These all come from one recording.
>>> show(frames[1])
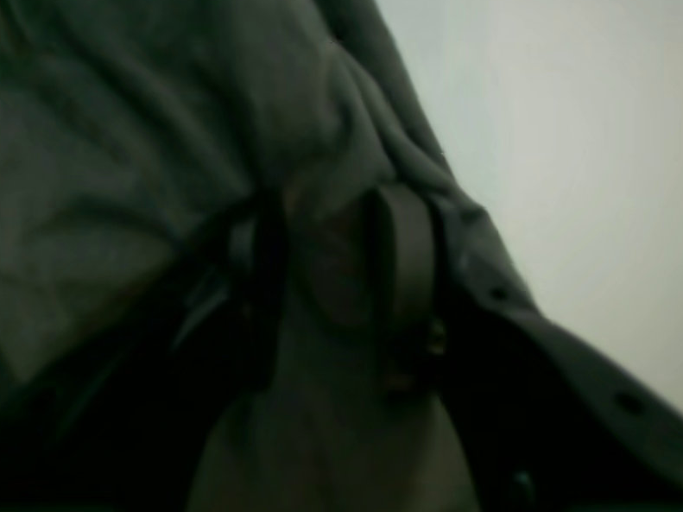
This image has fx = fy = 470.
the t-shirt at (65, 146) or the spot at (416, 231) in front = spot at (416, 231)
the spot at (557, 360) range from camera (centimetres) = 6.6
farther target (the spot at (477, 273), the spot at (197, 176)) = spot at (197, 176)
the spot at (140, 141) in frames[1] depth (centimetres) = 11.2
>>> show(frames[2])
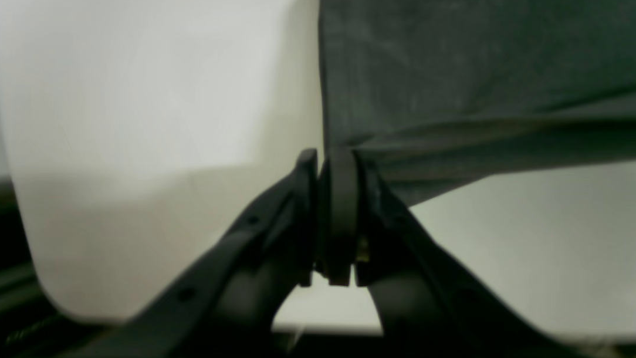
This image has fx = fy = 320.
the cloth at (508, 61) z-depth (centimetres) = 13.6
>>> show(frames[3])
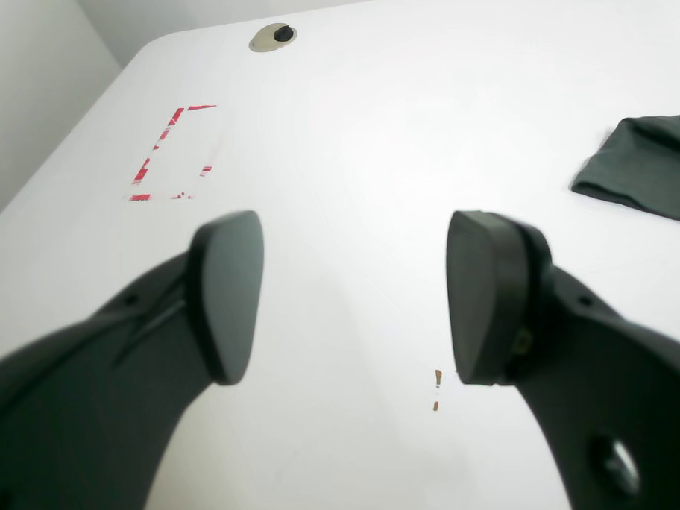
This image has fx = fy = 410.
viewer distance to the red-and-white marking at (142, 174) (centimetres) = 42.6
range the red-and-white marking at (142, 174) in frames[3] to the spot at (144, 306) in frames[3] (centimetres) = 39.4
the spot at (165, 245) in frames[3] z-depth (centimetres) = 34.5
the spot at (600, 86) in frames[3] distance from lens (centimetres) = 33.0
